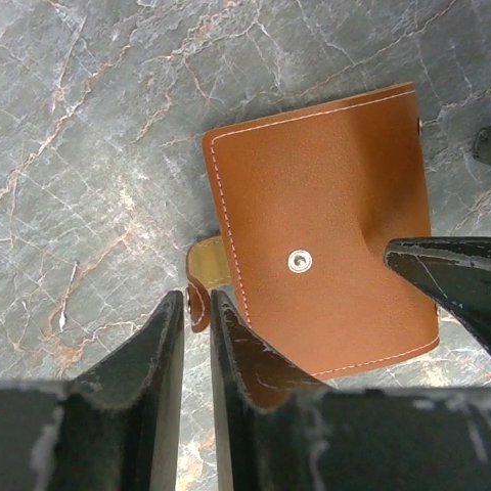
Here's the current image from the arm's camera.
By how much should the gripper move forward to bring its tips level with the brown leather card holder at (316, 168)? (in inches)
About 1.4 inches.
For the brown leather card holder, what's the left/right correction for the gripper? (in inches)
Right 1.6 inches.
